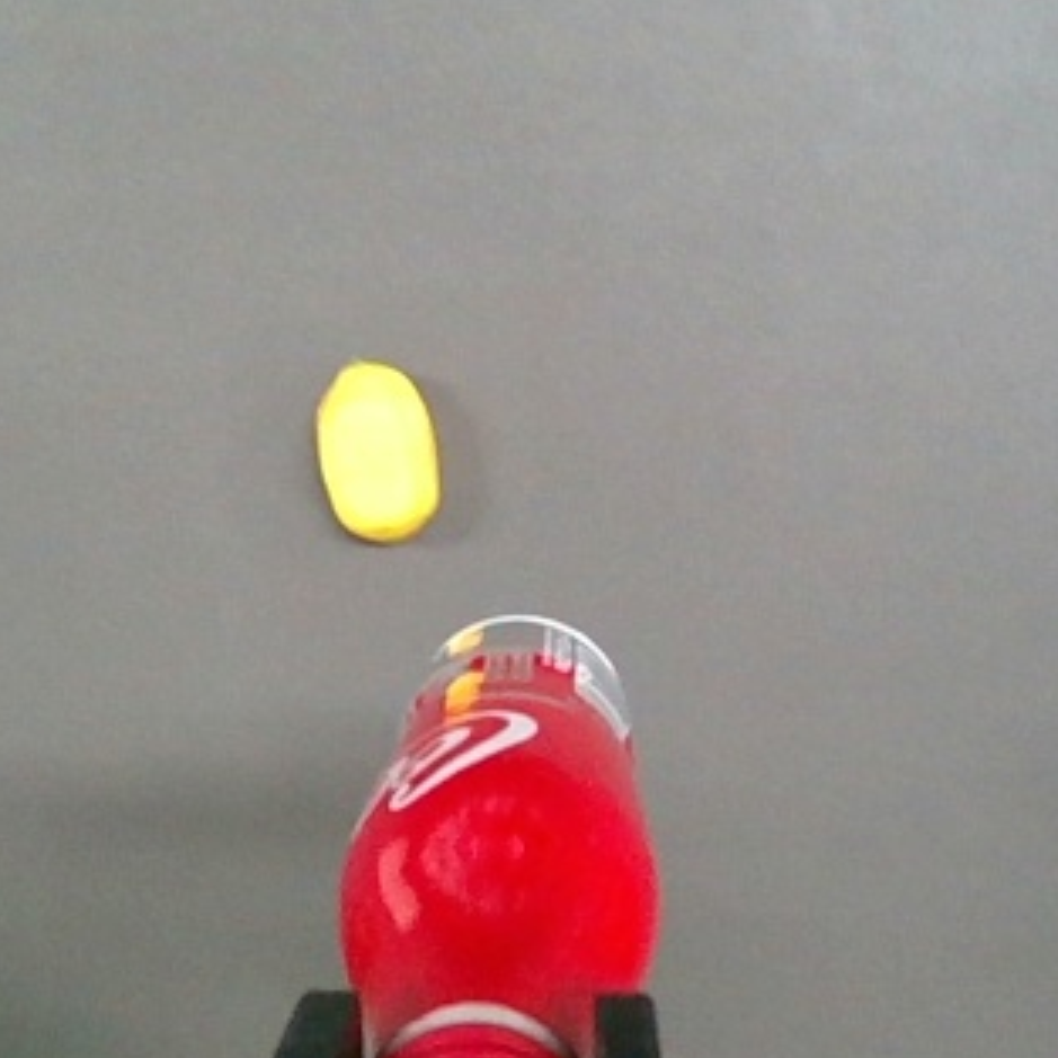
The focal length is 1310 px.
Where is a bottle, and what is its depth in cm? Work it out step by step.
Pixel: (498, 863)
Endpoints: (349, 970), (643, 970)
Size in the image = 643 - 349 = 294 px
Actual size ≈ 4.1 cm
Depth = focal length * actual size / size in the image = 1310 * 4.1 / 294 = 18.3 cm
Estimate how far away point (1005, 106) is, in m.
0.585
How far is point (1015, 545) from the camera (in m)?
0.628
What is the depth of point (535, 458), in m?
0.623
